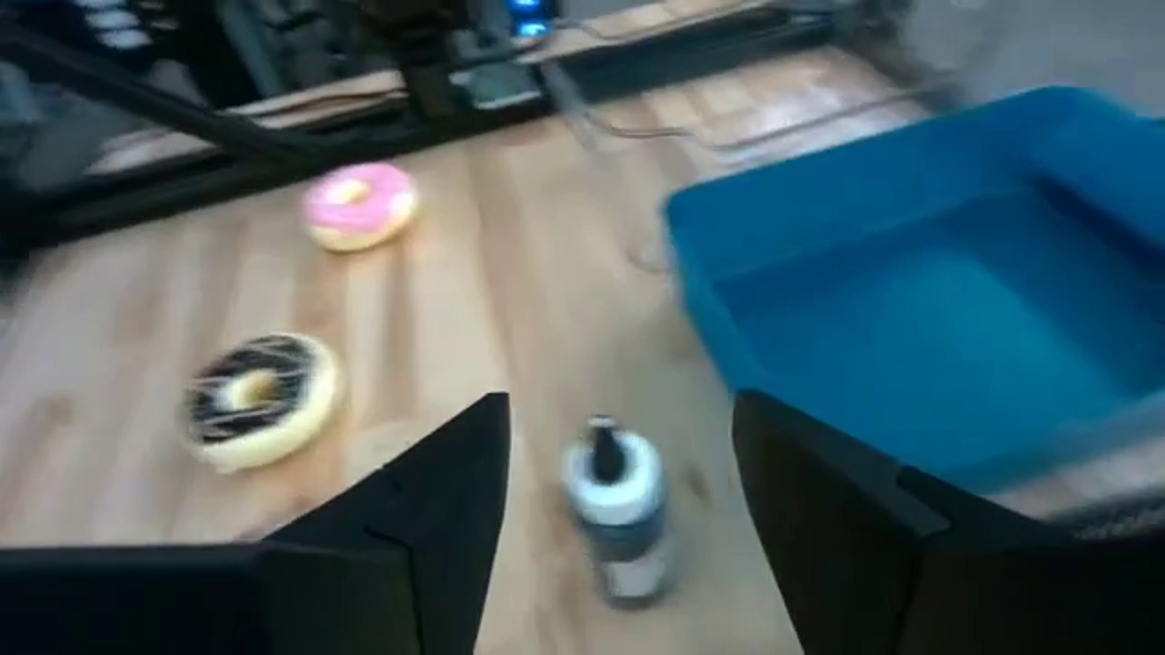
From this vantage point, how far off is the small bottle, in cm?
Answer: 18.1cm
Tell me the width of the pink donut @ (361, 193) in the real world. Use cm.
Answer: 8.2cm
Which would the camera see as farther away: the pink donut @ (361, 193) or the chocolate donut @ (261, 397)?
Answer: The pink donut
